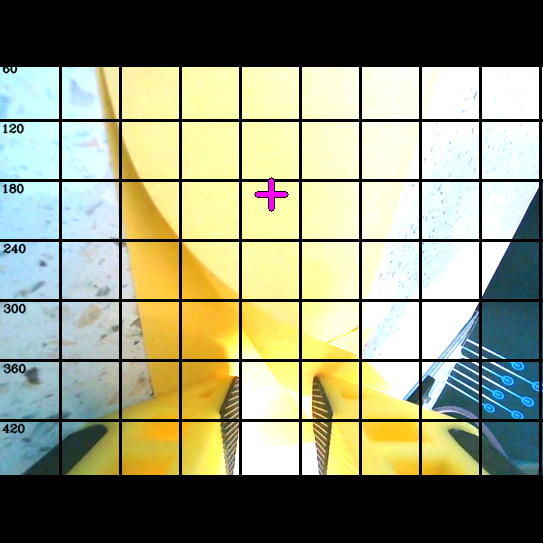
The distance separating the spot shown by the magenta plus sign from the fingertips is 2.1 in.
